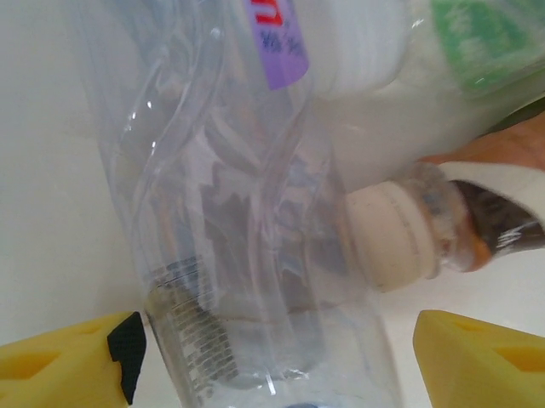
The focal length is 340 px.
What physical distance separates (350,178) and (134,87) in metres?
0.080

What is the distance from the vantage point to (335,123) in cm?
12.1

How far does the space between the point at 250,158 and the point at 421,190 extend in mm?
54

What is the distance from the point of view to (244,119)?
0.113 meters

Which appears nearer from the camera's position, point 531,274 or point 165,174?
point 165,174

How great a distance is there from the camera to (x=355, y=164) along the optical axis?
12.1 centimetres

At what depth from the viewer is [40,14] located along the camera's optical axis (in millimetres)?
108

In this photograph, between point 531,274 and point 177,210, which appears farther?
point 531,274

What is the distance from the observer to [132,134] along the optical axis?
0.107m

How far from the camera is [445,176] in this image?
0.092 m

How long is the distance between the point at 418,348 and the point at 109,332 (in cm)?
8.0

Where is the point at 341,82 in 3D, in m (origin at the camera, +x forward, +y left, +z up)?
(0.081, -0.017, 0.029)

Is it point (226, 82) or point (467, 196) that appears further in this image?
point (226, 82)

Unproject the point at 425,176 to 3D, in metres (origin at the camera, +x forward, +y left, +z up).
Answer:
(0.095, -0.043, 0.008)

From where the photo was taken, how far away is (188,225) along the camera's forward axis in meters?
0.107

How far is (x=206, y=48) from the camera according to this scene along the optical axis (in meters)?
0.110

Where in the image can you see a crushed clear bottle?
[247, 212]

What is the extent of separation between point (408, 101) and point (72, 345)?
0.129m

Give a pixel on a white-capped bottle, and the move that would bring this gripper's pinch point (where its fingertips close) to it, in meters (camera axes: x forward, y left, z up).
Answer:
(396,234), offset (-0.005, -0.031, 0.027)
